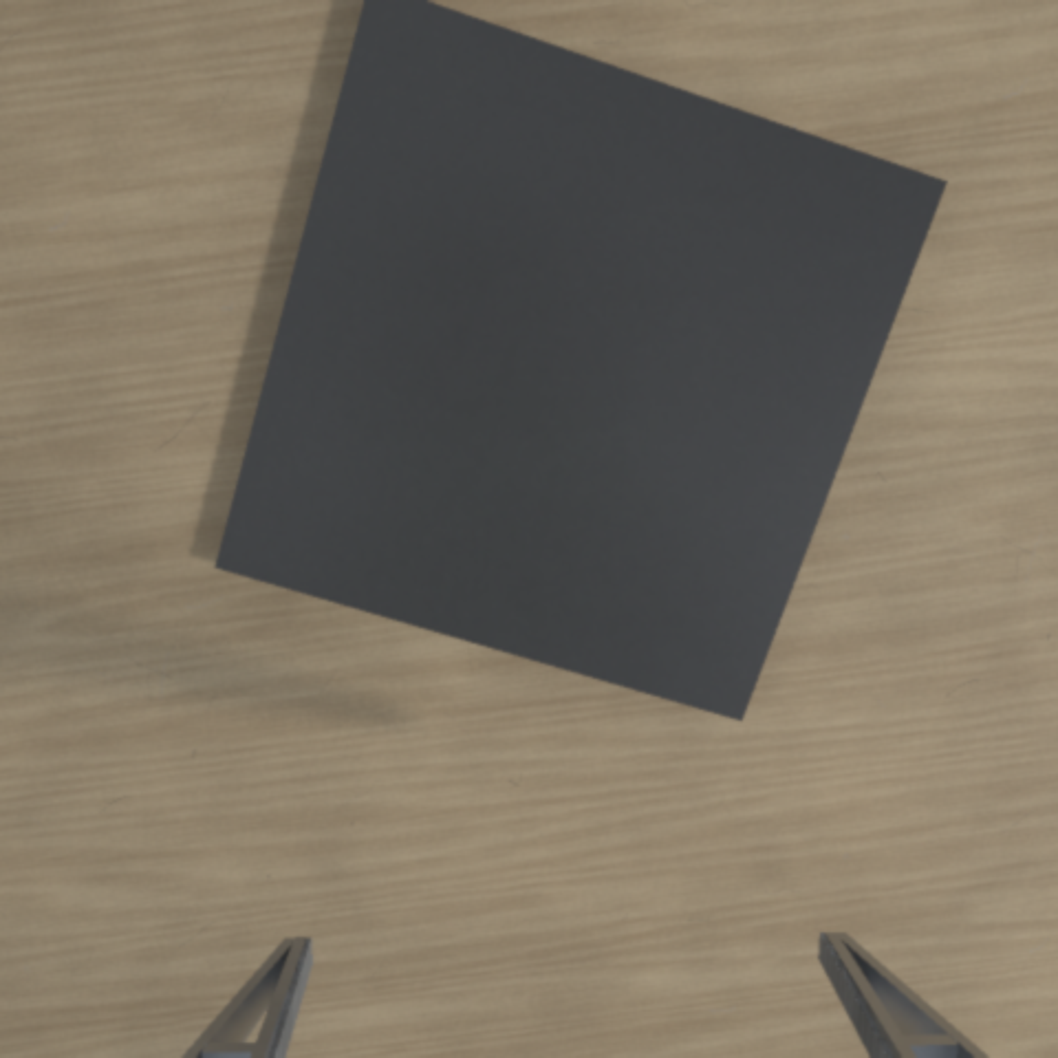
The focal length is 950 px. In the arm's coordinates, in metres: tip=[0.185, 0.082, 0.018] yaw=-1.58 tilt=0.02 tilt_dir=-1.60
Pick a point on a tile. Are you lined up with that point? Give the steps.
Tile: pixel (567, 358)
Spot straight below the gripper: (542, 787)
Gap right in the image ≈ 0.003 m
Gap up in the image ≈ 0.085 m
Image right, in the arm's axes = (cos(yaw), sin(yaw)) = (cos(-1.58), sin(-1.58)) = (-0.009, -1.000)
Image up, in the arm's axes = (-sin(yaw), cos(yaw)) = (1.000, -0.009)
Move = gap right × image right + gap up × image up = 0.003 × (-0.009, -1.000) + 0.085 × (1.000, -0.009) = (0.085, -0.004) m
Goal = tip + move = (0.185, 0.082) + (0.085, -0.004) = (0.270, 0.078) m
Length of the move = √(0.085² + (-0.004)²) = 0.085 m
Lined up (within 0.02 m)? 0.085 ≥ 0.02, so no
